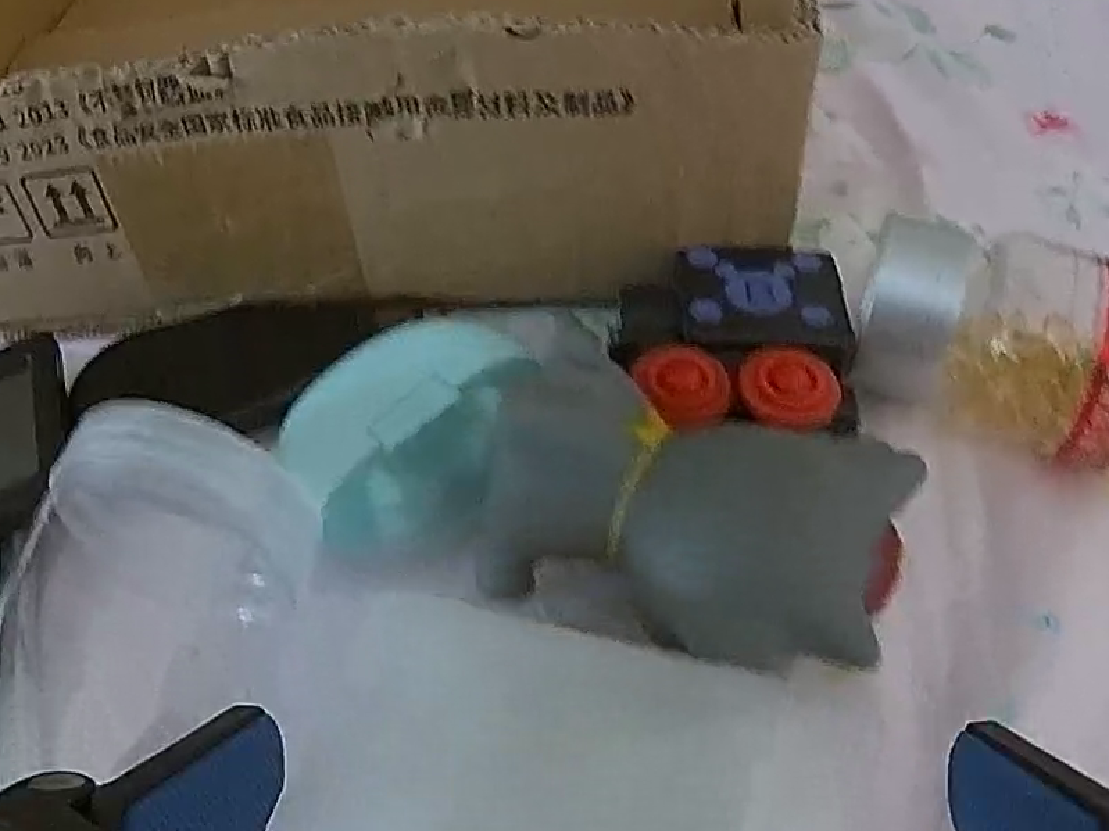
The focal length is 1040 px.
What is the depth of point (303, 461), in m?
0.20
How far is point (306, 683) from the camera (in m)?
0.19
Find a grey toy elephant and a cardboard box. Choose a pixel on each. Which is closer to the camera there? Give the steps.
Grey toy elephant: pixel (741, 537), depth: about 16.6 cm
Cardboard box: pixel (195, 131), depth: about 19.1 cm
Comparison: 16.6 < 19.1
Closer to the camera: grey toy elephant
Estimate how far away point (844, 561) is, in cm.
16.6
